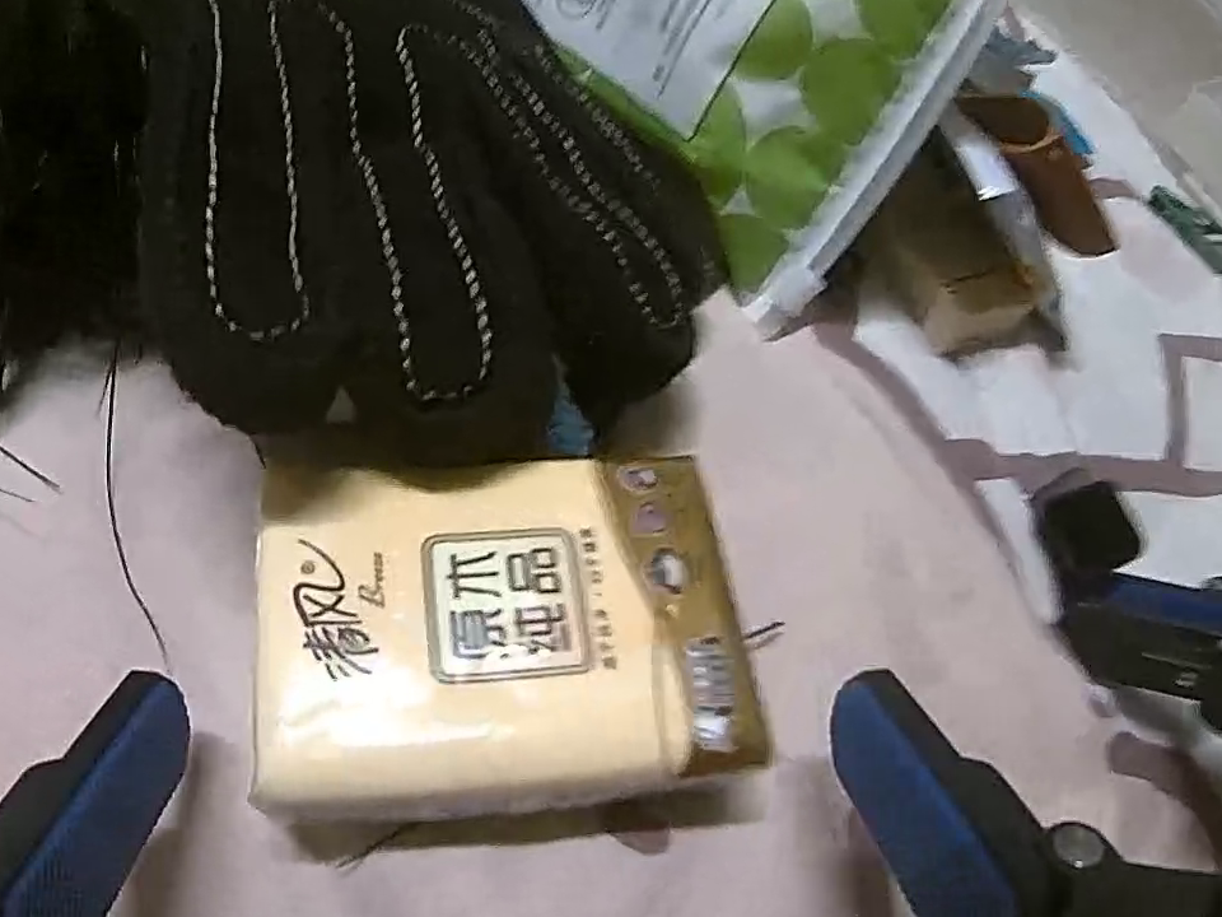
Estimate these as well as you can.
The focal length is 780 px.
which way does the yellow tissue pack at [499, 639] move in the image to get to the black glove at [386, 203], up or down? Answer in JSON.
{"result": "up"}
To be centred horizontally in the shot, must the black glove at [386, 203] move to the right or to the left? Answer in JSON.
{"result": "right"}
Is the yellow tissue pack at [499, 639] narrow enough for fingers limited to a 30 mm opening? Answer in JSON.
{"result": false}
